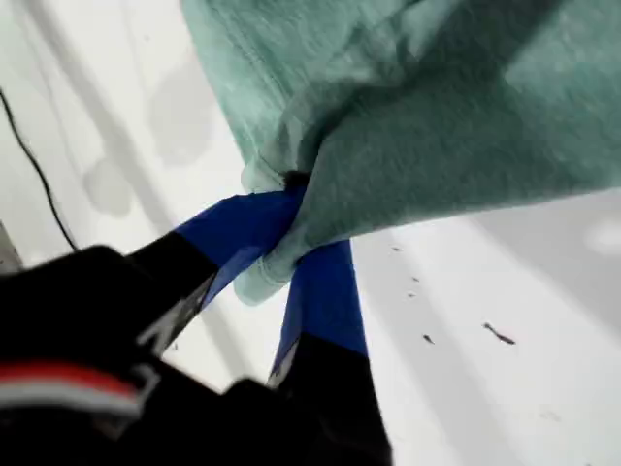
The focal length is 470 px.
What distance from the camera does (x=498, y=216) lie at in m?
0.15

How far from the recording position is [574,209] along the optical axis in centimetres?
13.7
